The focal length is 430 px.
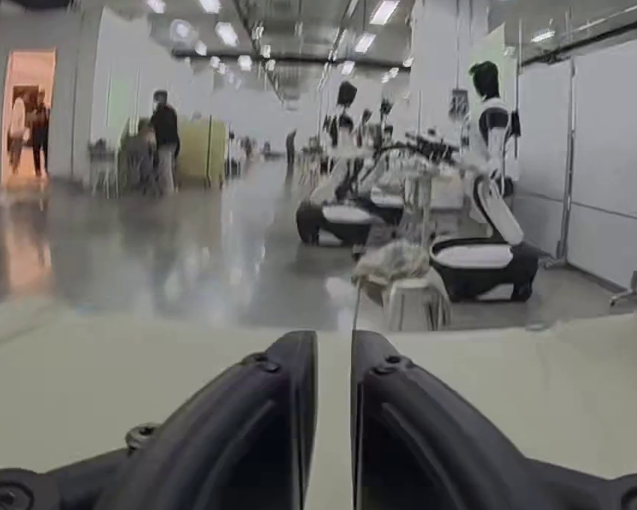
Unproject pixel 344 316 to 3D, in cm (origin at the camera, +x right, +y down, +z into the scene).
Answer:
(15.5, 37.2, 257.5)

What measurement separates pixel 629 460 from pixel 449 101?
20.108 feet

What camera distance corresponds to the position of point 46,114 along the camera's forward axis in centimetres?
635.0

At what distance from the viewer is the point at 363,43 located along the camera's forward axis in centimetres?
789.5

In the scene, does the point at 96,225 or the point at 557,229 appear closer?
the point at 557,229

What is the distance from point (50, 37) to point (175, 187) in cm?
364.6

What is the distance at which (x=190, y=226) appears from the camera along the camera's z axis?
15.903 feet

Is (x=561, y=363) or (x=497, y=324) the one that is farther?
(x=497, y=324)

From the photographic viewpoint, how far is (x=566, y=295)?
2.763m

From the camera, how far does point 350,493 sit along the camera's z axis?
58.3cm

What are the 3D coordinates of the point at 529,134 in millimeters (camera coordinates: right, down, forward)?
(2171, -1152, 3892)

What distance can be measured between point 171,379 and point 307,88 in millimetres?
7910

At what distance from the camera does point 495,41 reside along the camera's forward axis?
3.410 metres

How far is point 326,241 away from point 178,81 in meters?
5.426

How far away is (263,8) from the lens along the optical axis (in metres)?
8.018

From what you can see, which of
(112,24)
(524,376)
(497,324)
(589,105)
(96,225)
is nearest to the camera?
(524,376)

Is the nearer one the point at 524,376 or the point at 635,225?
the point at 524,376

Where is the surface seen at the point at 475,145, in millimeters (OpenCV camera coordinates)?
(1058, -703, 2667)

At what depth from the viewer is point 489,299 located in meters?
2.676

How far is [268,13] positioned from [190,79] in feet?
7.620

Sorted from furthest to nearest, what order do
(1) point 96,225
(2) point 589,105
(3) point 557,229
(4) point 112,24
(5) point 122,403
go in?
(4) point 112,24
(1) point 96,225
(3) point 557,229
(2) point 589,105
(5) point 122,403

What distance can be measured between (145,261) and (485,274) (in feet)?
8.504

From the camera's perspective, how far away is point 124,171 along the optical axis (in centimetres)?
670.2
